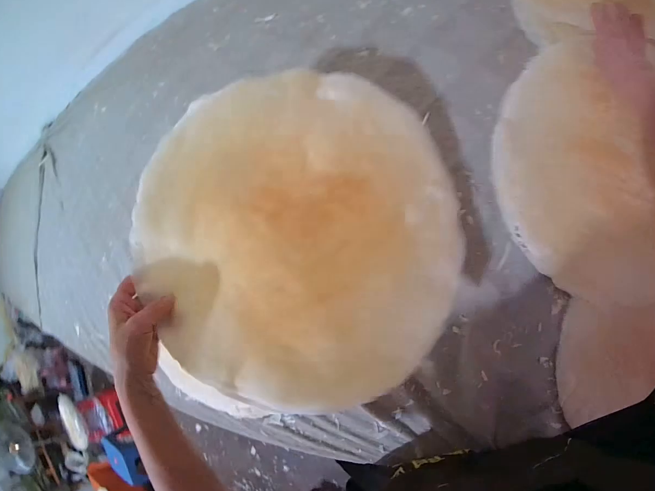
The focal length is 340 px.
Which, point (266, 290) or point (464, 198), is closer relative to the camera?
point (266, 290)

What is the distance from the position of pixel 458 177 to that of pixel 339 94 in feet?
0.586

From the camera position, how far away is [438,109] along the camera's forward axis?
397mm

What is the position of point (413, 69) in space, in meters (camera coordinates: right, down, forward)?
(0.116, -0.245, 0.409)

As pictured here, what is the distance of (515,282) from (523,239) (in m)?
0.054

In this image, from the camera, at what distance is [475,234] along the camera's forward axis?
0.382m

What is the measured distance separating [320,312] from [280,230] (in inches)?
3.60

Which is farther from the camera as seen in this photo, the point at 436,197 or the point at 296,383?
the point at 436,197

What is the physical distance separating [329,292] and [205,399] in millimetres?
389

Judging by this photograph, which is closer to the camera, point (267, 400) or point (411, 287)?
point (267, 400)

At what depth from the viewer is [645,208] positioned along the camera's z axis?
265 millimetres

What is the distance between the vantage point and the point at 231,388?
0.295 meters

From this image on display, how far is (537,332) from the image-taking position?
1.128ft

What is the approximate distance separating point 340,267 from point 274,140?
6.19 inches

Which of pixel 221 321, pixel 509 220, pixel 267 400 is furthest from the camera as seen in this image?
pixel 509 220

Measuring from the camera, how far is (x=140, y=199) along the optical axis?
343 mm

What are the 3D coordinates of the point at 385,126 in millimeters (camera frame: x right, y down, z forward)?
(65, -136, 361)

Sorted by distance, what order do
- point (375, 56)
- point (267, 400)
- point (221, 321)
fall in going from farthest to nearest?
point (375, 56)
point (221, 321)
point (267, 400)

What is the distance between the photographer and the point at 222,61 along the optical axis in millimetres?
565

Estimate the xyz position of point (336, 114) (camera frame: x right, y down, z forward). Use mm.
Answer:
(9, -149, 361)

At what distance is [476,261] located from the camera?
380 millimetres

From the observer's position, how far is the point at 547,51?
0.314 metres

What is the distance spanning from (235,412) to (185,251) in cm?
34.6
